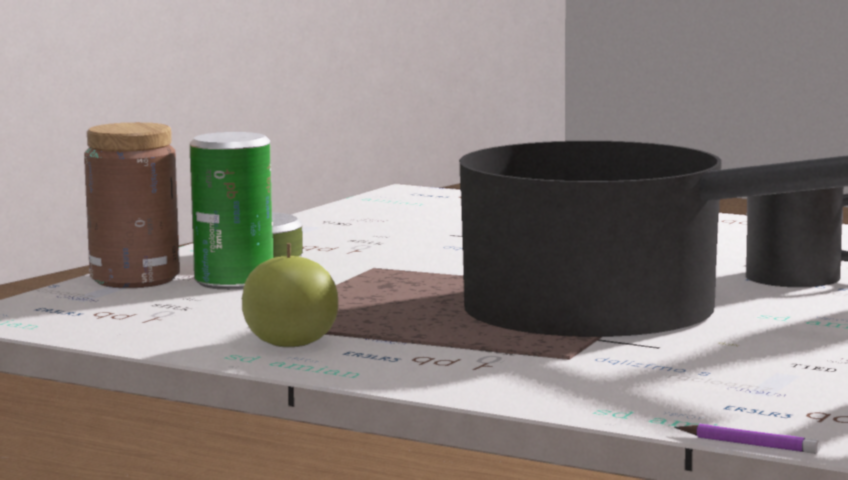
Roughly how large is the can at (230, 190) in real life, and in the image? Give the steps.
Actual span ≈ 12.9 cm
Endpoints: (229, 132), (234, 289)
Span in pixels = √((234 - 229)² + (289 - 132)²) = 157 px
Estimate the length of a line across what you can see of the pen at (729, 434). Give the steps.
Actual span ≈ 9.0 cm
Endpoints: (674, 427), (819, 446)
Span in pixels = √((819 - 674)² + (446 - 427)²) = 146 px
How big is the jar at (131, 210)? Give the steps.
Actual span ≈ 13.7 cm
Endpoints: (128, 122), (135, 287)
Span in pixels = √((135 - 128)² + (287 - 122)²) = 165 px
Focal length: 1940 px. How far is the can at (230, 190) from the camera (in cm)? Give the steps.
Depth = focal length × actual span / span in pixels = 1940 × 12.9 / 157 = 159.4 cm
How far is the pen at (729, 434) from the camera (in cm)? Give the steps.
Depth = focal length × actual span / span in pixels = 1940 × 9.0 / 146 = 119.6 cm
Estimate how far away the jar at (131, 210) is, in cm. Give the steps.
Depth = focal length × actual span / span in pixels = 1940 × 13.7 / 165 = 161.1 cm
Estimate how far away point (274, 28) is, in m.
5.681
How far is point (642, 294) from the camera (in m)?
1.406
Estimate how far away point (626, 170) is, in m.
1.571
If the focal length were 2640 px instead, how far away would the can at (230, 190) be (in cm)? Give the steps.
Depth = focal length × actual span / span in pixels = 2640 × 12.9 / 157 = 216.9 cm
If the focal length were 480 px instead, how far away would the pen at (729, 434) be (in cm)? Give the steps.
Depth = focal length × actual span / span in pixels = 480 × 9.0 / 146 = 29.6 cm
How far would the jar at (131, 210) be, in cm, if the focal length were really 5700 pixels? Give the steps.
Depth = focal length × actual span / span in pixels = 5700 × 13.7 / 165 = 473.3 cm
